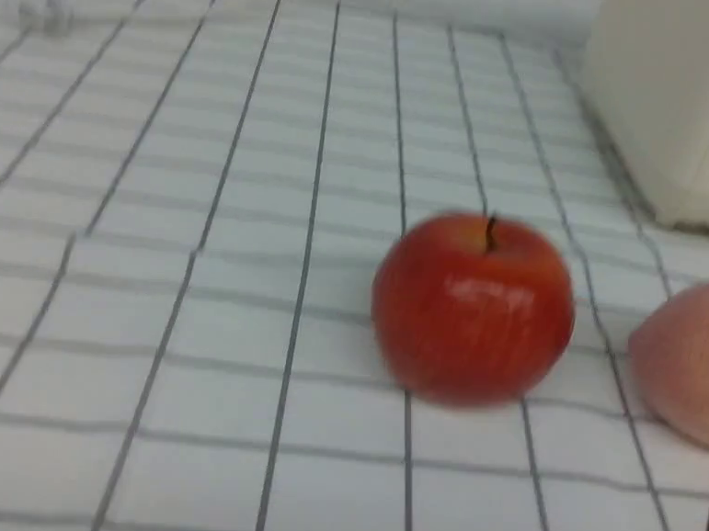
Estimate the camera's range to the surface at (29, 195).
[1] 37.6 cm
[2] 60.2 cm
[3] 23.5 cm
[1]
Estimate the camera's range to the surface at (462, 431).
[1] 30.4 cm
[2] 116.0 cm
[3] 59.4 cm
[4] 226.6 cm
[1]
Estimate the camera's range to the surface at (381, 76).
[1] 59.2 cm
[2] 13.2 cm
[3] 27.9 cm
[1]
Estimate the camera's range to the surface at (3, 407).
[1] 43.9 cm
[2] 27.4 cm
[2]
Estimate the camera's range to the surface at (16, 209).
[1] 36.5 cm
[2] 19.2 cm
[1]
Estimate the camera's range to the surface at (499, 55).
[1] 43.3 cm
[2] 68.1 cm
[2]
